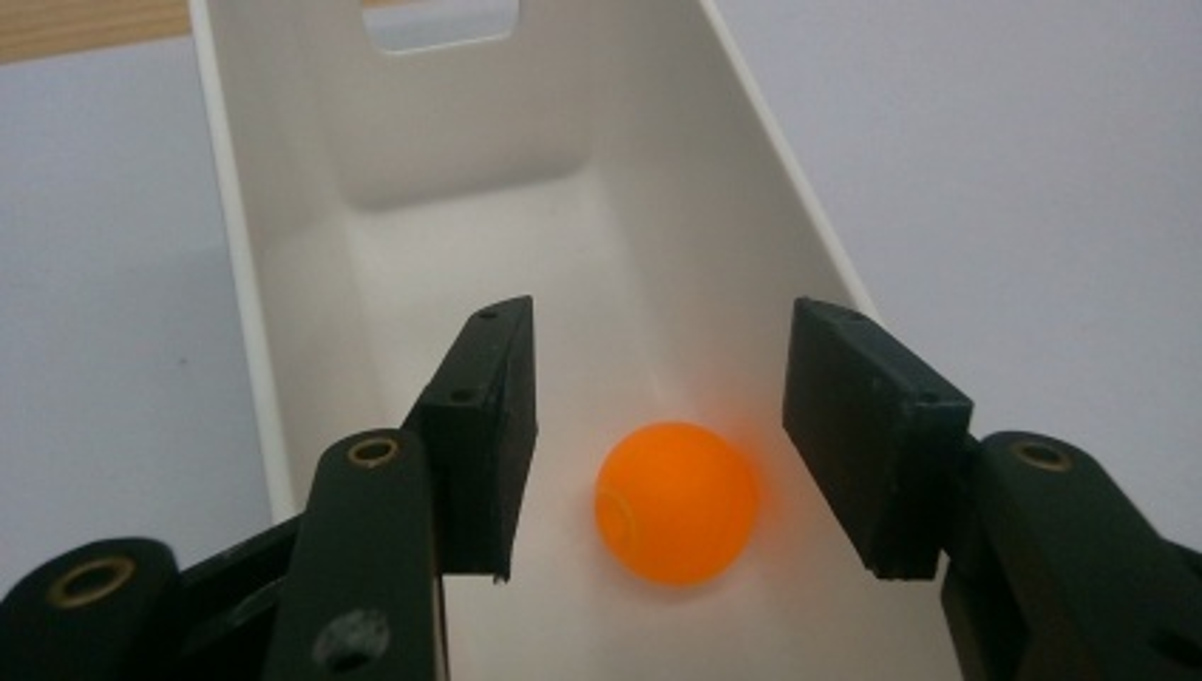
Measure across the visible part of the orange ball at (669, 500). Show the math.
True size ≈ 4.6 cm
Edge pixels: (601, 466), (750, 541)
Apparent size = sqrt((750 - 601)^2 + (541 - 466)^2) = 167 px
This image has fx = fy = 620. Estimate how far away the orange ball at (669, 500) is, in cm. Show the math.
Depth = focal length * true size / apparent size = 620 * 4.6 / 167 = 17.1 cm
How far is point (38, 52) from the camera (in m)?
0.236
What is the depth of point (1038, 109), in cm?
26.7
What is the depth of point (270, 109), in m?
0.147
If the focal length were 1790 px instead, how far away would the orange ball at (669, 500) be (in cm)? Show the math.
Depth = focal length * true size / apparent size = 1790 * 4.6 / 167 = 49.3 cm
